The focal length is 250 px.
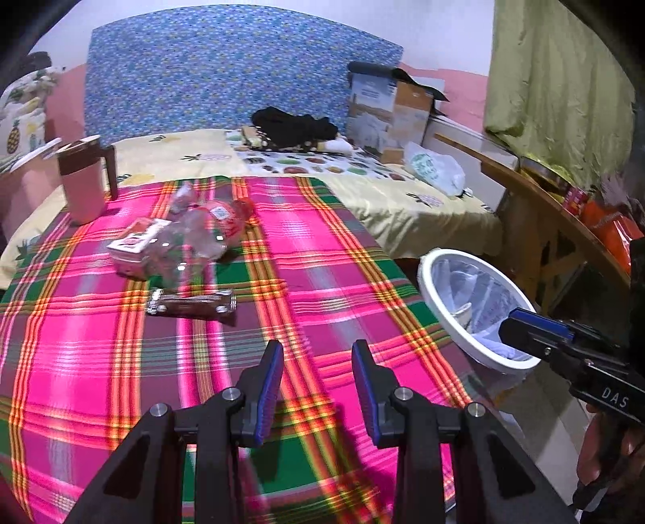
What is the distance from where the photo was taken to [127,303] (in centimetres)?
18.8

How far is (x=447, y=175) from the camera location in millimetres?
972

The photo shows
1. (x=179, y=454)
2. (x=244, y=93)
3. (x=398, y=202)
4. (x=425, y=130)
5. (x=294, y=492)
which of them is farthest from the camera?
(x=425, y=130)

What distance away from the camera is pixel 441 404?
0.585 feet

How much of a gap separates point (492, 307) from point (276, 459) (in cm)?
44.7

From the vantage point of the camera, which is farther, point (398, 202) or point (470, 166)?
point (470, 166)

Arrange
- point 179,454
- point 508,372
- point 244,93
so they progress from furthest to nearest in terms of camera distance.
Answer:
1. point 244,93
2. point 508,372
3. point 179,454

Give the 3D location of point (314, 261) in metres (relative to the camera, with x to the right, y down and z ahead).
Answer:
(-0.007, -0.024, 0.291)

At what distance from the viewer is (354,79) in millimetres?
1102

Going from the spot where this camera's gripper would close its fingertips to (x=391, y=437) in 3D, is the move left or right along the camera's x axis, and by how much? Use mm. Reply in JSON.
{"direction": "right", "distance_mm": 22}

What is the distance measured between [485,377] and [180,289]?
358 mm

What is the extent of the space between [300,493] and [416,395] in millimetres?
109

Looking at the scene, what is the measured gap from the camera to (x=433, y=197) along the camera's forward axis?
35.29 inches

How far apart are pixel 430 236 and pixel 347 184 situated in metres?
0.34

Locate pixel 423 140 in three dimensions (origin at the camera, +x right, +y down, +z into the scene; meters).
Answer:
(0.627, -0.862, 1.239)

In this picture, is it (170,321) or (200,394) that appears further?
(170,321)

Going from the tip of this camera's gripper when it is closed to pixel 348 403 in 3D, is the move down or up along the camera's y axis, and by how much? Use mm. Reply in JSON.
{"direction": "down", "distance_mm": 56}

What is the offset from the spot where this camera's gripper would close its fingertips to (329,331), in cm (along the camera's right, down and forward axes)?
(0.8, 0.9, 8.8)

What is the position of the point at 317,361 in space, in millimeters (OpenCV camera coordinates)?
(-2, 63, 192)

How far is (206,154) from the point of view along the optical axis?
2.682 feet

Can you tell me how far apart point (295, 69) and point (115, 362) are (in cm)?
153.7

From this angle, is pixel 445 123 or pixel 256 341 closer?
pixel 256 341

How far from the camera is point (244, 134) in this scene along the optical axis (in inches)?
39.42

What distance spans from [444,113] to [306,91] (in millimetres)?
834

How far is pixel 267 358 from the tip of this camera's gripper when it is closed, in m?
0.04

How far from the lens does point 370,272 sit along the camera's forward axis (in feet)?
0.97

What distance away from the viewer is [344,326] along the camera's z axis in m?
0.23
